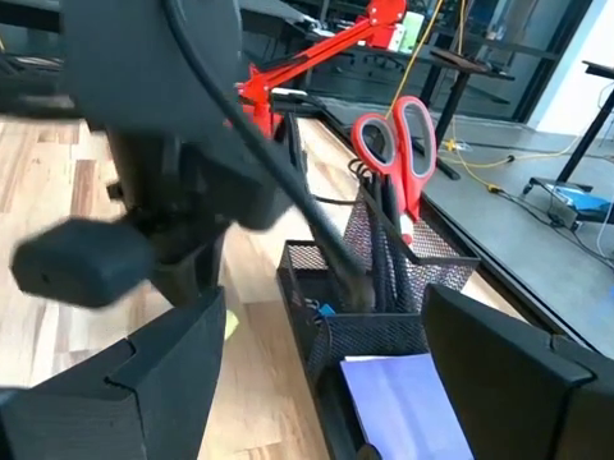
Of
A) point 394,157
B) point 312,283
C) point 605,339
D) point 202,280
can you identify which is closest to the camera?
point 202,280

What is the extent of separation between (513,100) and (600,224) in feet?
8.780

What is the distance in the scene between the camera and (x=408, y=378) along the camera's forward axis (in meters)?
0.277

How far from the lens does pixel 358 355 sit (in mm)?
286

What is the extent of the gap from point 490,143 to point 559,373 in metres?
4.718

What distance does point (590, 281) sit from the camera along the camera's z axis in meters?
2.403

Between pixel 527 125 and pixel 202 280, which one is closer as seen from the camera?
pixel 202 280

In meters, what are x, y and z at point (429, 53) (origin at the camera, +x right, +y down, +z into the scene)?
(0.794, -1.157, 2.724)

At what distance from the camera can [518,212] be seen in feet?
9.774

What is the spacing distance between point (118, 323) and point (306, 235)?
21.6 centimetres

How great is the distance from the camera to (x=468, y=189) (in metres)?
3.114

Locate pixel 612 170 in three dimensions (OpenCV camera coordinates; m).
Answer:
(2.932, -0.573, 4.059)

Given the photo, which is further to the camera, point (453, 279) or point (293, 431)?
point (453, 279)

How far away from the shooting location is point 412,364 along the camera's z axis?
0.937ft

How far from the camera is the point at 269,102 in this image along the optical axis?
647 mm

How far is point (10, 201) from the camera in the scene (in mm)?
369

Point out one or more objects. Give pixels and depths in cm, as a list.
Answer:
- red-handled scissors [393,138]: 31.7 cm

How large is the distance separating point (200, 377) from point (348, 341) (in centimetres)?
19.9
